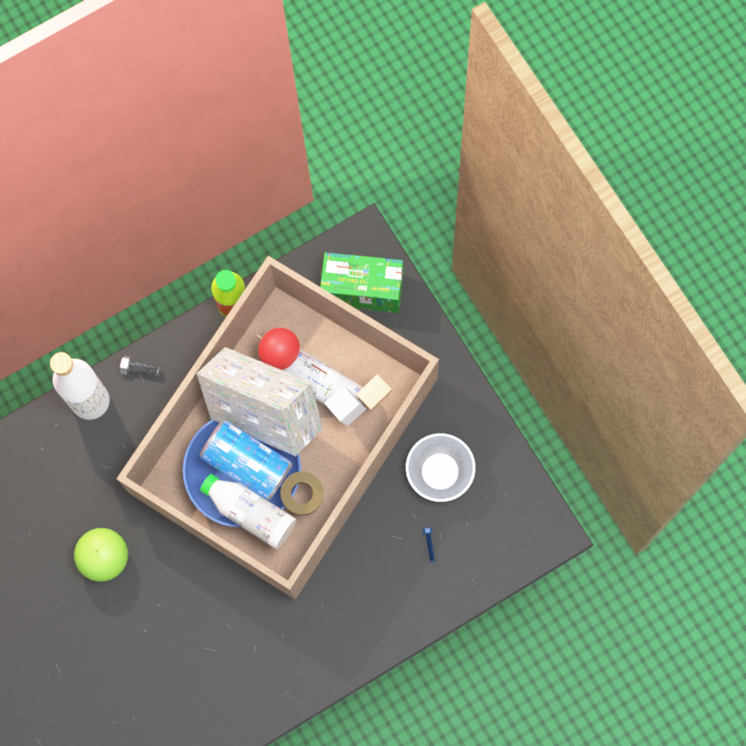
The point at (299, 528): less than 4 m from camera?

yes

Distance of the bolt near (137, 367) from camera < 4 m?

yes

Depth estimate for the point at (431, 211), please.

3.41 m

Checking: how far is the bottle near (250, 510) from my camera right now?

2.49 m

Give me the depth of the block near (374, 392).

2.58 m

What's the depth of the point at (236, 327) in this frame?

2.62 m

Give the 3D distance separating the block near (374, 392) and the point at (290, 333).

0.15 m

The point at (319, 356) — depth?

2.67 m

